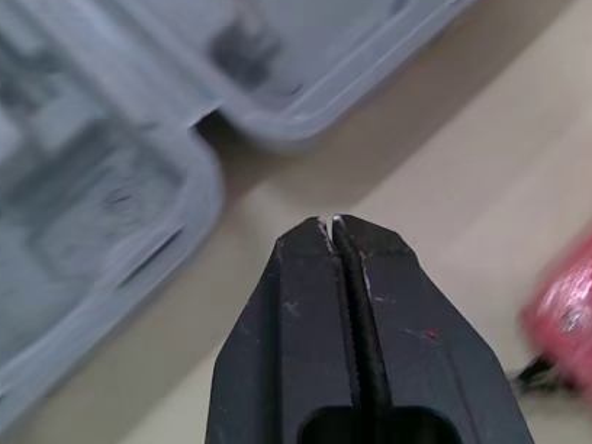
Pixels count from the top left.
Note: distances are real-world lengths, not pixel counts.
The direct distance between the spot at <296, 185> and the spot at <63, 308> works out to 0.05 metres.
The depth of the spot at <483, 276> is 0.12 metres.
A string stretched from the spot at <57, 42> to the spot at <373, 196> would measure 0.08 metres.
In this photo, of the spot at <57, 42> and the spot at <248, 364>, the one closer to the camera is the spot at <248, 364>.
